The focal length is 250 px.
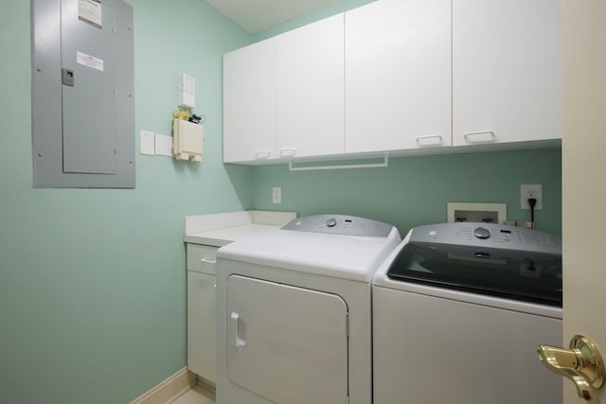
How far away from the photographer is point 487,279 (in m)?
0.79

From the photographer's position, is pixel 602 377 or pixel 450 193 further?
pixel 450 193

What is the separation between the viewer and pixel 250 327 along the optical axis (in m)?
1.10

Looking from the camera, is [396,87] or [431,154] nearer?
[396,87]

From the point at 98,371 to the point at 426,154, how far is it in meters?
2.13

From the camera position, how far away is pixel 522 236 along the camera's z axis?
1102 mm

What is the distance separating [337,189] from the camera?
1868 millimetres

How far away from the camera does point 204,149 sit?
181 cm

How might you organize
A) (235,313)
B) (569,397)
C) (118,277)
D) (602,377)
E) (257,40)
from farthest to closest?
(257,40)
(118,277)
(235,313)
(569,397)
(602,377)

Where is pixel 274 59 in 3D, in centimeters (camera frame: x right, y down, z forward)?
(-19, -94, 167)

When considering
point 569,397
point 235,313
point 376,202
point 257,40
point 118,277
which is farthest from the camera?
point 257,40

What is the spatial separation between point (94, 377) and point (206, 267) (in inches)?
28.2

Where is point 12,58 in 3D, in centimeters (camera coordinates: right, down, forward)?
(-115, -57, 101)

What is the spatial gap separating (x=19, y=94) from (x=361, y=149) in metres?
1.52

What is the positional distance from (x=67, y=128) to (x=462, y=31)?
1.83 meters

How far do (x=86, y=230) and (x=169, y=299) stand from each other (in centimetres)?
64

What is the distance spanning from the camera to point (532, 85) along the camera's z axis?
3.37ft

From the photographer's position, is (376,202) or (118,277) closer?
(118,277)

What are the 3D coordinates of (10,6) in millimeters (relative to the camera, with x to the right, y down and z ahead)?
(-1148, -771, 999)

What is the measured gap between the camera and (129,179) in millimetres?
1385

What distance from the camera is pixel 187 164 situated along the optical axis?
1702 mm

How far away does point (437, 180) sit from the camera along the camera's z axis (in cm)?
155

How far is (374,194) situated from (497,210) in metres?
0.68
